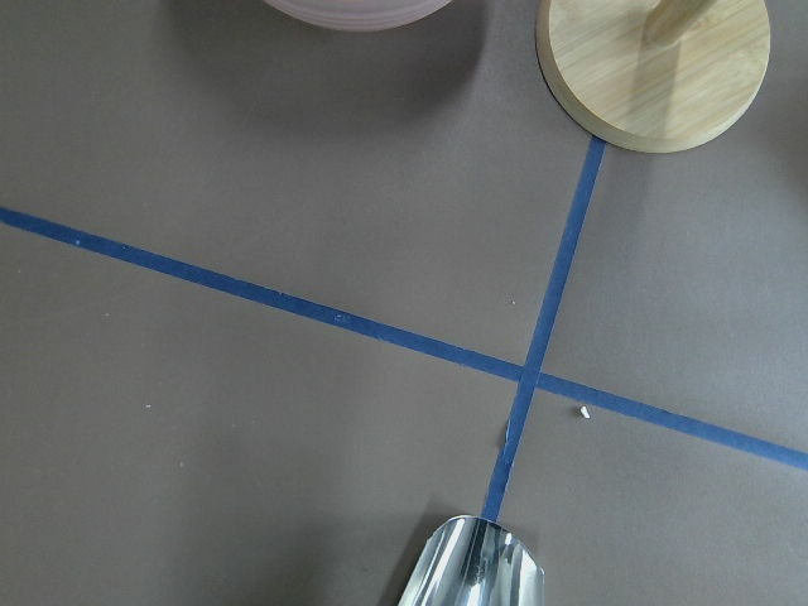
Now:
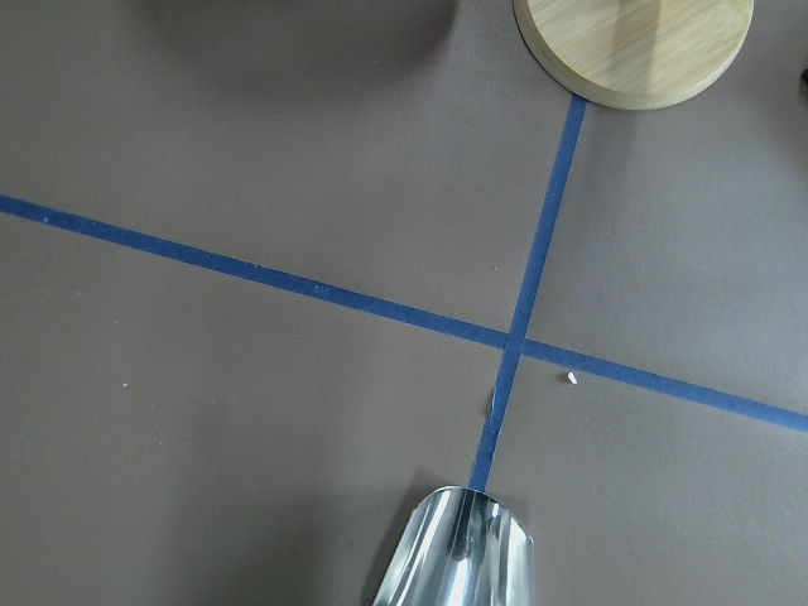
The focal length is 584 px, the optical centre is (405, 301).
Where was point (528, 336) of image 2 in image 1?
[543, 370]
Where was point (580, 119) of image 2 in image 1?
[598, 160]
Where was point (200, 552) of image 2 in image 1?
[216, 573]
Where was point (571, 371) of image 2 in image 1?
[584, 406]
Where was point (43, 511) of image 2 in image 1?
[64, 528]
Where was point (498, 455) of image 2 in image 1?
[510, 485]
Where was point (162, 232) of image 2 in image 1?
[189, 258]
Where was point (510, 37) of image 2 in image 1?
[533, 78]
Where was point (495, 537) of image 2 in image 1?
[507, 564]
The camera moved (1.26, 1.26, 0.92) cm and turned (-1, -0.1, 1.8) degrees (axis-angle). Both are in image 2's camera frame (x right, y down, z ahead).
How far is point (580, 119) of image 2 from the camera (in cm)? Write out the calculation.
In image 1: (598, 160)
Lens distortion: small
Corrected for the turn = (598, 160) rotated by (1, 0.1, -1.8) degrees = (595, 143)
Shift in y = 143 - 119 = 24 px
Pixels from centre = 143 - 301 = -158 px
Depth = (focal length × move down - pixels from centre × move ahead) / shift = (584 × 1.26 - (-158) × 0.92) / 24 = (735.84 - (-145.36)) / 24 = 881.2 / 24 = 36.7 cm
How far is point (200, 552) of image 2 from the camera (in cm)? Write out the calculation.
In image 1: (216, 573)
Lens distortion: small
Corrected for the turn = (216, 573) rotated by (1, 0.1, -1.8) degrees = (227, 566)
Shift in x = 227 - 200 = 27 px
Pixels from centre = 227 - 405 = -178 px
Depth = (focal length × move right - pixels from centre × move ahead) / shift = (584 × 1.26 - (-178) × 0.92) / 27 = (735.84 - (-163.76)) / 27 = 899.6 / 27 = 33.3 cm
